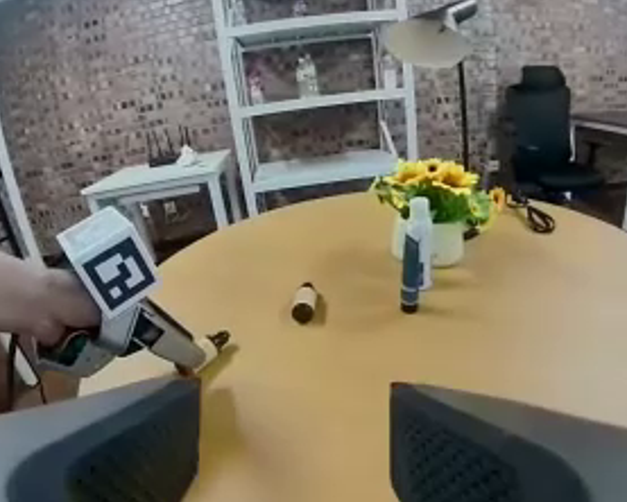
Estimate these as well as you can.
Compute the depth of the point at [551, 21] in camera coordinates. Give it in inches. 82.5 in
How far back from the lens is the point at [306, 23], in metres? 1.540 m
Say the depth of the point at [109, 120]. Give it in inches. 90.6 in
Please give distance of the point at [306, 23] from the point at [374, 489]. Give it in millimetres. 1885 mm
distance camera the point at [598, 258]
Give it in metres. 0.509 m
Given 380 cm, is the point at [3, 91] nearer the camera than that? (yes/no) Yes
